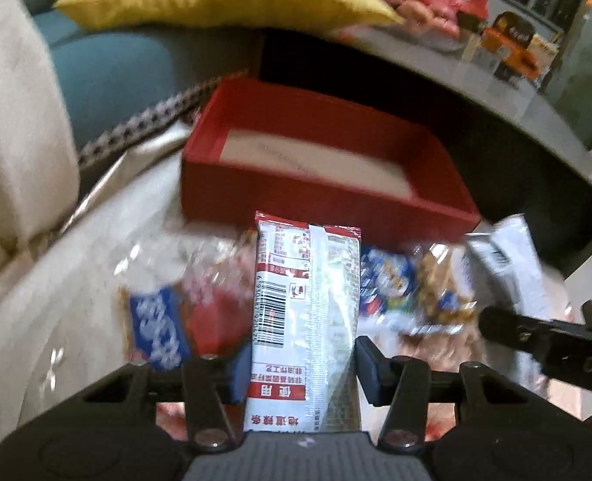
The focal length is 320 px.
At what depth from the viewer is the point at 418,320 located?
0.26 metres

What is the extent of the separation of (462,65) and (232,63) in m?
0.46

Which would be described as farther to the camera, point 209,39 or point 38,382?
point 209,39

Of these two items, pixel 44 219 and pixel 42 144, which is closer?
pixel 42 144

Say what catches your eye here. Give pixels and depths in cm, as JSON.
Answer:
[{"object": "red-and-silver foil snack packet", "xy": [303, 312], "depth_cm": 13.9}]

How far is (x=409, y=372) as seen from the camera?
0.290 feet

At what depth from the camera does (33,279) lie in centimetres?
20.8

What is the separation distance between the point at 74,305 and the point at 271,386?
0.612 feet

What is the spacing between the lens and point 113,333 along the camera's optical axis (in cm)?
20.6

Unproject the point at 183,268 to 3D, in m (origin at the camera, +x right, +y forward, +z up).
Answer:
(-0.092, 0.252, -0.022)

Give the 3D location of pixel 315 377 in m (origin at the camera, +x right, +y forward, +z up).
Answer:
(0.008, 0.130, -0.059)

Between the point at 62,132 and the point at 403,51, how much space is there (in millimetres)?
471

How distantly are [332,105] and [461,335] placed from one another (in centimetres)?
30.7

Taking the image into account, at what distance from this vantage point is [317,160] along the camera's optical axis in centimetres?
39.8

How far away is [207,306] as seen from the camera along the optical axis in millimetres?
205

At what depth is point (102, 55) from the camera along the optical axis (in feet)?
0.76

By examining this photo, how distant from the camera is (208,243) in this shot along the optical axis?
275 millimetres

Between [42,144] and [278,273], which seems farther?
[42,144]
